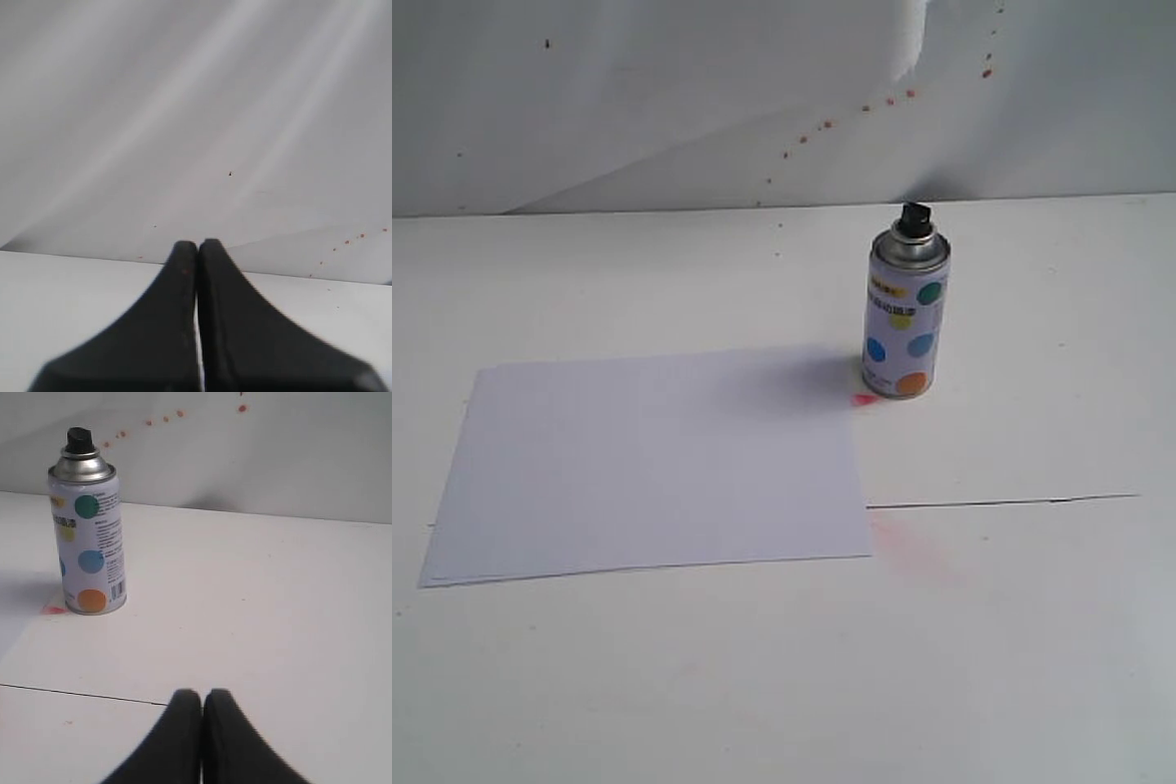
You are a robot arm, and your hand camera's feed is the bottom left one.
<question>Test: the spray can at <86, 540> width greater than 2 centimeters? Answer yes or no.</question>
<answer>yes</answer>
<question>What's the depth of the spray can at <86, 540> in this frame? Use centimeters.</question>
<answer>about 43.9 centimeters</answer>
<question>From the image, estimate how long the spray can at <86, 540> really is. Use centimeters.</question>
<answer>about 17.0 centimeters</answer>
